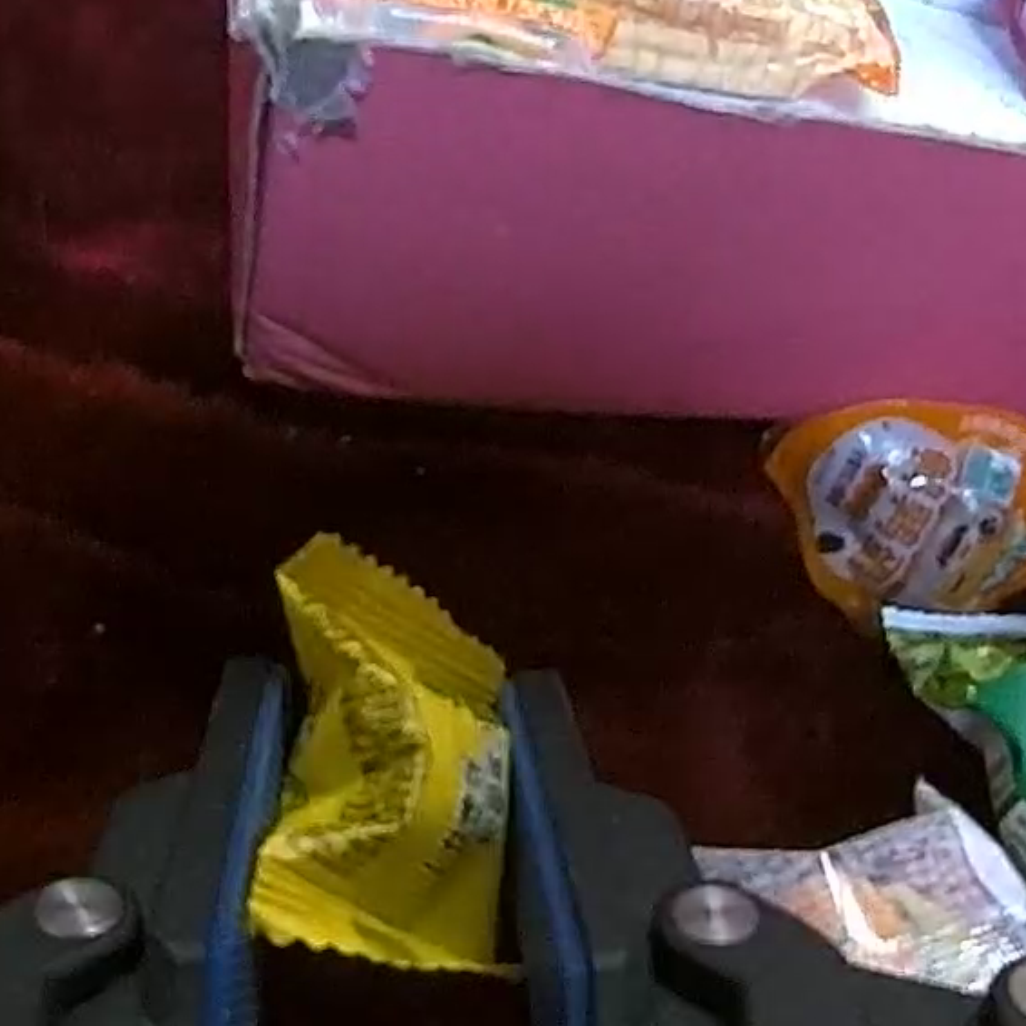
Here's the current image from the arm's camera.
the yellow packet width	2.1 cm
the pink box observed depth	12.0 cm
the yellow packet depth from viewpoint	10.2 cm
